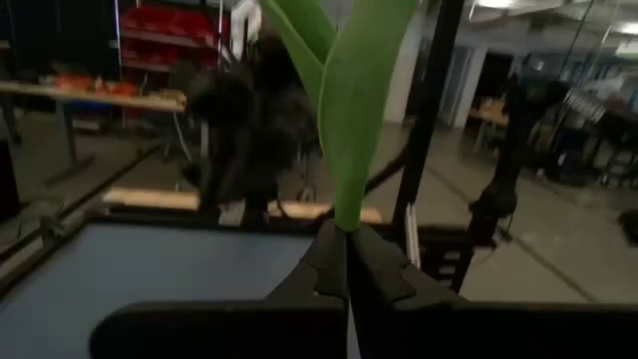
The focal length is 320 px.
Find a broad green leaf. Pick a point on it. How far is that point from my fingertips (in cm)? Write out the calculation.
Where the fingertips would meet: at (351, 239), depth ≈ 11.0 cm
Broad green leaf: at (362, 58), depth ≈ 9.5 cm
Ahead = object depth − fingertip depth = 9.5 − 11.0 = -1.5 cm
Right of the fingertips ≈ 0.2 cm
Down from the fingertips ≈ -5.6 cm
Total distance = √(ahead² + right² + down²) = √((-1.5)² + 0.2² + (-5.6)²) = 5.8 cm
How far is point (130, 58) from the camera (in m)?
3.788
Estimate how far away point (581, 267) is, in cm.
255.8
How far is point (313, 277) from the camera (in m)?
0.067
